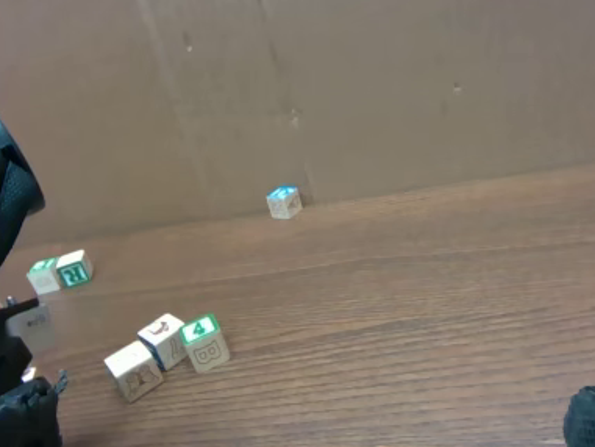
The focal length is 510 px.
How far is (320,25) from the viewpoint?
0.555m

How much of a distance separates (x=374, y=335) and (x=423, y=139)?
281 mm

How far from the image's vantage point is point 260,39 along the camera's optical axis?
577 mm

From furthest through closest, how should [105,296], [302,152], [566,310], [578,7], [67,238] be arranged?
[67,238]
[302,152]
[105,296]
[578,7]
[566,310]

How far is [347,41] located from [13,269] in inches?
21.42

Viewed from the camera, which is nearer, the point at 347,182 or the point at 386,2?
the point at 386,2

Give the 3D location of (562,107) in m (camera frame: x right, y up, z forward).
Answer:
(0.288, 0.126, 0.532)

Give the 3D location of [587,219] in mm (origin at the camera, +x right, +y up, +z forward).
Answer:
(270, 4, 454)

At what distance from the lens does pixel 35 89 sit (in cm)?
68.2

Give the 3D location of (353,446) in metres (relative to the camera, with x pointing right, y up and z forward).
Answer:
(0.034, -0.135, 0.306)

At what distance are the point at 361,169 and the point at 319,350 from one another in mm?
287

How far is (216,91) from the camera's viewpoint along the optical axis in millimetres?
618

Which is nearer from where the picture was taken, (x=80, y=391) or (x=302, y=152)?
(x=80, y=391)

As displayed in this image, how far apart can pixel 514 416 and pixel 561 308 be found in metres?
0.109

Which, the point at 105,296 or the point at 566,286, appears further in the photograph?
the point at 105,296

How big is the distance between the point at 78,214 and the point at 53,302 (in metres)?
0.204

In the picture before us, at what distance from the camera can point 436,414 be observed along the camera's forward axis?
30.8 centimetres

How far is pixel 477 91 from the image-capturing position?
547 mm

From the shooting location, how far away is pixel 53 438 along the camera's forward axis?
93 mm

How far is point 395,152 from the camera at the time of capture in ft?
1.970

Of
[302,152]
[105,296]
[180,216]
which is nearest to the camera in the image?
[105,296]

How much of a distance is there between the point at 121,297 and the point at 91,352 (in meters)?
0.090

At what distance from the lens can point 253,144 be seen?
25.18 inches
